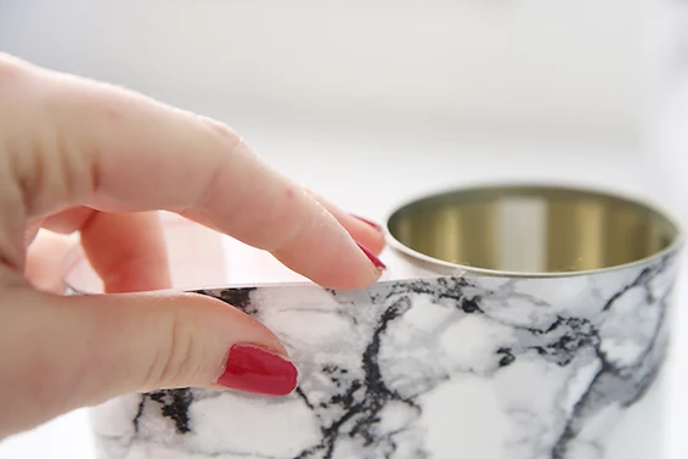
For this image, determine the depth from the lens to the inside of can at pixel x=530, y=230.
Approx. 0.313 m

